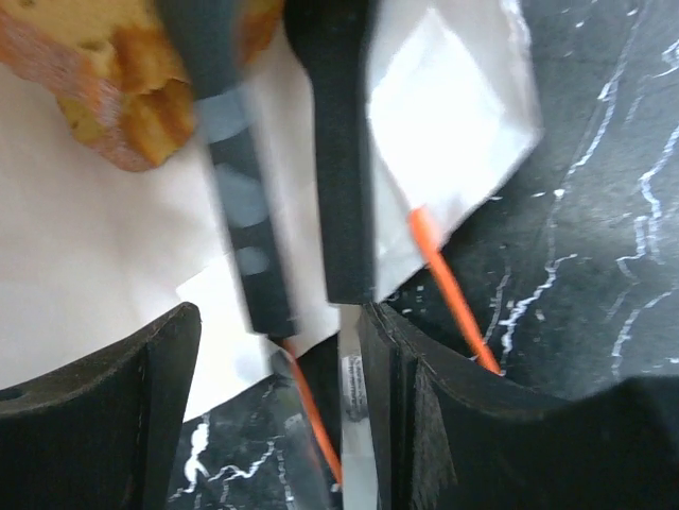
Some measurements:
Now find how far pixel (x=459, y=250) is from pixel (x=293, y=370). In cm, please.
About 7.7 cm
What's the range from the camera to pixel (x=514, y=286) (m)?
About 0.144 m
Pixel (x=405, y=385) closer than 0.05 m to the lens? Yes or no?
No
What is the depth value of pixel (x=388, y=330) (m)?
About 0.116 m
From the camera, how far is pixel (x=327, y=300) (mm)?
About 172 mm
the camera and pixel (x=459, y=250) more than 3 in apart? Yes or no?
Yes
